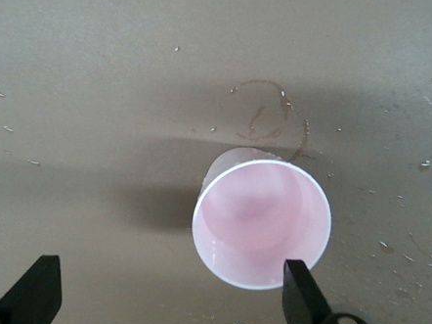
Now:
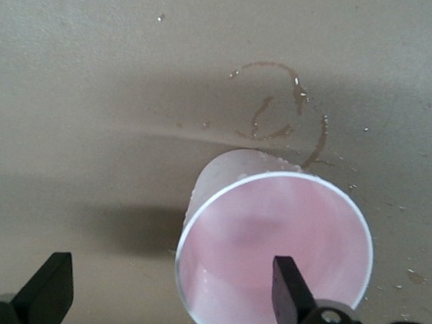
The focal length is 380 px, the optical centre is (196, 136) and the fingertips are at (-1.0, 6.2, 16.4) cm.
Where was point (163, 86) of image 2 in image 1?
[180, 101]
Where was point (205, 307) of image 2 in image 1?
[215, 259]
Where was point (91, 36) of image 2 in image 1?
[125, 65]
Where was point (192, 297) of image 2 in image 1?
[203, 252]
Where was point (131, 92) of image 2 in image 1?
[156, 106]
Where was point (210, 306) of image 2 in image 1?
[218, 259]
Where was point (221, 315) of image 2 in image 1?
[226, 265]
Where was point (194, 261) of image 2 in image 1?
[204, 228]
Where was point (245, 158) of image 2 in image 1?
[242, 153]
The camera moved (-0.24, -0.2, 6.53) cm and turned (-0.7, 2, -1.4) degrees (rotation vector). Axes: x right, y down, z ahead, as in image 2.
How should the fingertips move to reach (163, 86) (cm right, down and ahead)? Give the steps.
Same point in image 1: (180, 101)
Lens distortion: small, but the parallax is too slight for a reliable depth
Estimated depth ≈ 21.3 cm
Right of the camera = (x - centre x) * depth / focal length = (163 - 196) * 21.3 / 380 = -1.8 cm
Down from the camera = (y - centre y) * depth / focal length = (86 - 136) * 21.3 / 380 = -2.8 cm
Offset = (right, down, depth) - fingertips = (-1.8, -2.8, 21.3) - (-1.0, 6.2, 16.4) = (-0.8, -9.0, 4.9) cm
Between the fingers? no
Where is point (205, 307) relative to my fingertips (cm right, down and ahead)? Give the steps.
Same point in image 1: (215, 259)
Lens distortion: small
With the camera's turn undone = (215, 259) rotated by (0.7, -2, 1.4) degrees = (199, 254)
Parallax in y = 254 - 307 = -53 px
Pixels from centre = 254 - 136 = 118 px
Depth = (focal length * move down - pixels from centre * move ahead) / parallax = (380 * (-0.2) - 118 * 6.53) / (-53) = (-76 - 770.54) / (-53) = -846.54 / (-53) = 16.0 cm
Right of the camera = (x - centre x) * depth / focal length = (205 - 196) * 16.0 / 380 = 0.4 cm
Down from the camera = (y - centre y) * depth / focal length = (307 - 136) * 16.0 / 380 = 7.2 cm
Offset = (right, down, depth) - fingertips = (0.4, 7.2, 16.0) - (-1.0, 6.2, 16.4) = (1.4, 1.0, -0.4) cm
Between the fingers? maybe
